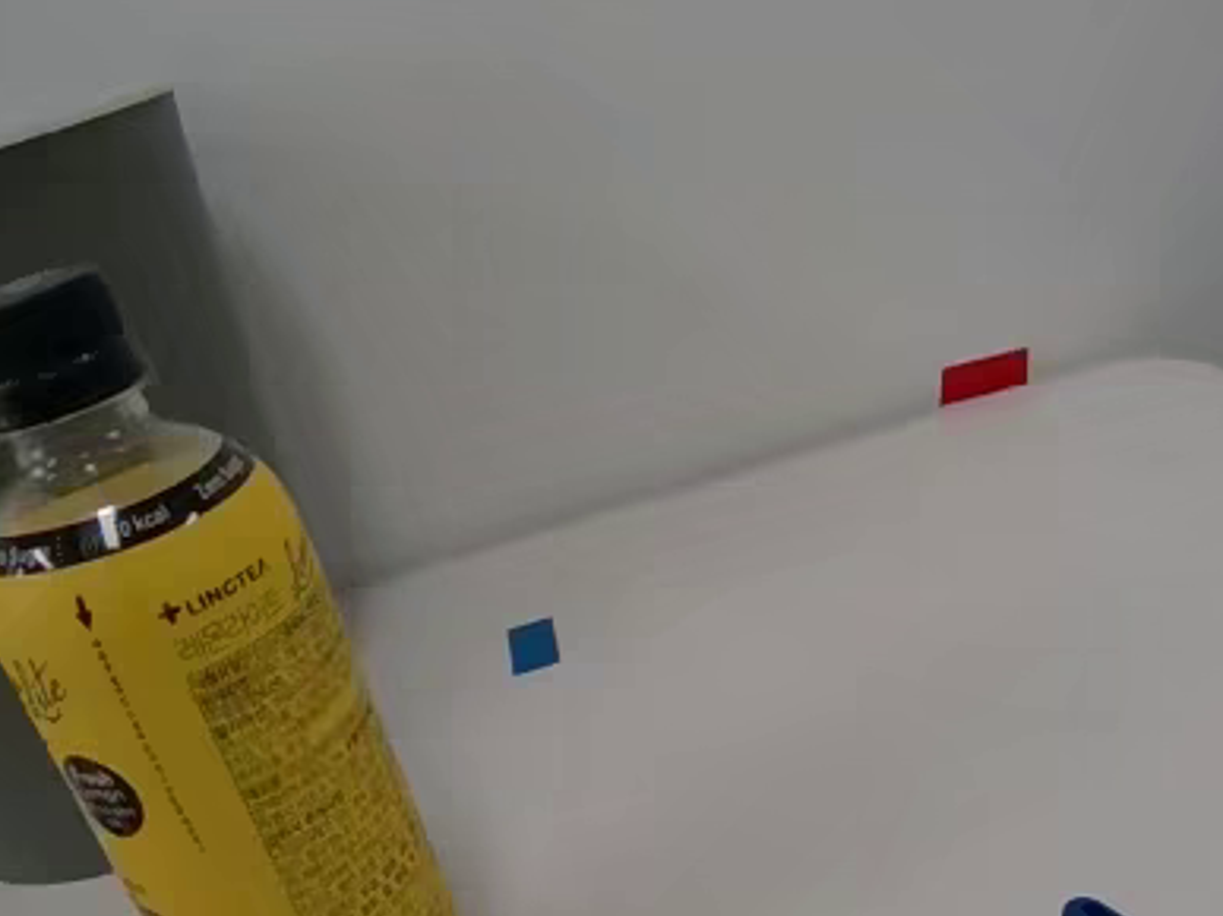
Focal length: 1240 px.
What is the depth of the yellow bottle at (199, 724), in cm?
23.4
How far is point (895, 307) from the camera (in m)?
0.56
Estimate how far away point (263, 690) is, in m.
0.23
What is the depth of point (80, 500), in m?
0.22
